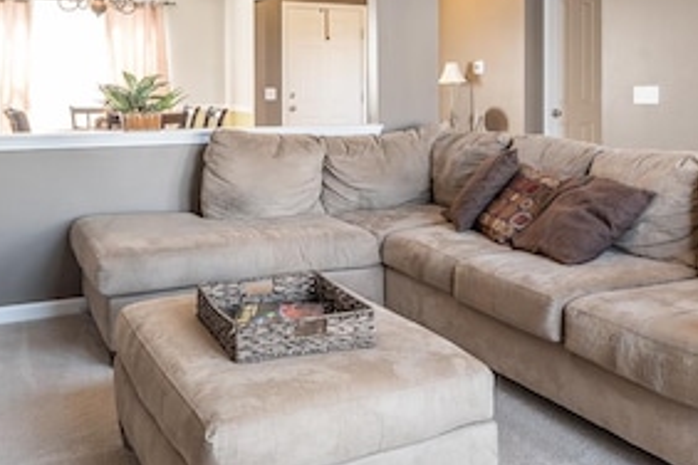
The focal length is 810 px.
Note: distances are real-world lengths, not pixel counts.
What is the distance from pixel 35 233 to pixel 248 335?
2.52 meters

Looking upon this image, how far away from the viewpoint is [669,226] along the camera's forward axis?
3.05 meters

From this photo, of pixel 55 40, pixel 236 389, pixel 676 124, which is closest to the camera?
pixel 236 389

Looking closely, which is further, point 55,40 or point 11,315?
point 55,40

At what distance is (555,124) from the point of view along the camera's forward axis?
23.5ft

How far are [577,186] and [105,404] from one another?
200 centimetres

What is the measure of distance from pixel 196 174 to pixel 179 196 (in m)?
0.15

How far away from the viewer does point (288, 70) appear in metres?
8.62

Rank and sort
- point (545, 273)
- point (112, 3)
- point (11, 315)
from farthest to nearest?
point (112, 3), point (11, 315), point (545, 273)

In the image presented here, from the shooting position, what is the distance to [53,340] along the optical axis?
3963mm

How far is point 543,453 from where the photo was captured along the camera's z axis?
2.60 metres

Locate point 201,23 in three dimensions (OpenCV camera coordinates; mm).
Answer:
(-1670, -2420, 9336)

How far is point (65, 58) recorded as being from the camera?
9.07 meters

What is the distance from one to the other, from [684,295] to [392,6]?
9.69 ft

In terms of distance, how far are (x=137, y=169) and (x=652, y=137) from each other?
10.8 feet

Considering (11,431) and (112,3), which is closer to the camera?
(11,431)

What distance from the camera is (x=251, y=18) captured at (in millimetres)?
8561

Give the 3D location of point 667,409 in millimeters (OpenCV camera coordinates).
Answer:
(897, 492, 2273)

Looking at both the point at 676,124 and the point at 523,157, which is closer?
the point at 523,157

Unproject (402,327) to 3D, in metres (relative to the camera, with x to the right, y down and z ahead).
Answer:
(0.16, 0.26, 2.36)

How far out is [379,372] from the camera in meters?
2.04

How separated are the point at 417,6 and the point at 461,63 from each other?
3006mm

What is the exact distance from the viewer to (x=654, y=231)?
3.09 meters
